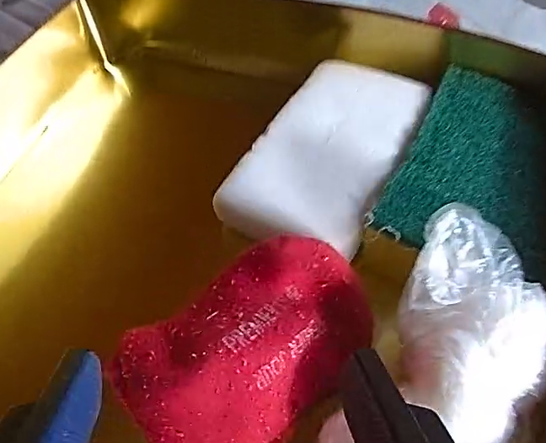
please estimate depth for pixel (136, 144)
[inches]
Roughly 9.9 in.

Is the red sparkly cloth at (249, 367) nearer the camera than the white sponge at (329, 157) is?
Yes.

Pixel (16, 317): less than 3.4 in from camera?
No.

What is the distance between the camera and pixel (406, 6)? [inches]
Roughly 12.1 in.

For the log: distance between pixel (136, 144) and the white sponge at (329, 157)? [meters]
Roughly 0.104 m.

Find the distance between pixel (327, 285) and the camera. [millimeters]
Roughly 163 mm.

